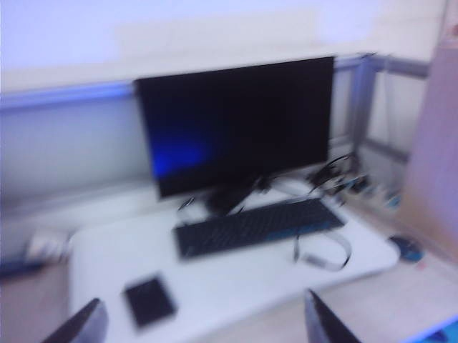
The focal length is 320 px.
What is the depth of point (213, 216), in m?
0.916
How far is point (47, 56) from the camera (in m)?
0.751
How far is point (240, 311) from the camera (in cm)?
64.3
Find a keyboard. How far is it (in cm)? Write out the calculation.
Location: (275, 221)
Edges: (178, 242), (329, 210)
Apparent span = sqrt((329 - 178)^2 + (242 - 210)^2) = 154 px
True span ≈ 41.9 cm
Distance from the camera = focal length * true span / apparent span = 320 * 41.9 / 154 = 87.1 cm
